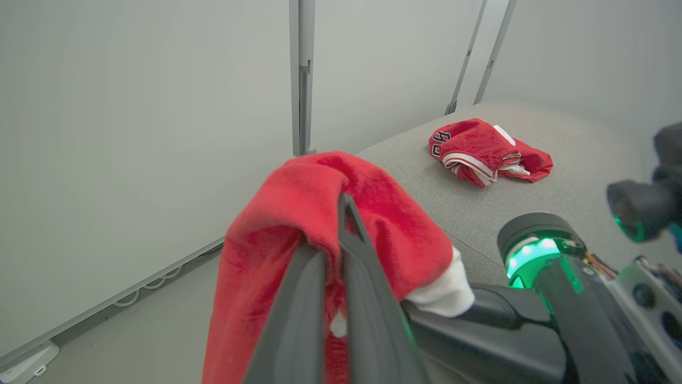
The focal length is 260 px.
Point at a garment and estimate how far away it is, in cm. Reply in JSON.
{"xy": [472, 145], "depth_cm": 44.5}
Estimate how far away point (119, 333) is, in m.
0.57
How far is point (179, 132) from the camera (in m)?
0.52
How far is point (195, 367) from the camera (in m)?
0.52
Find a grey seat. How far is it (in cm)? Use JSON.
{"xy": [595, 159], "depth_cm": 61.7}
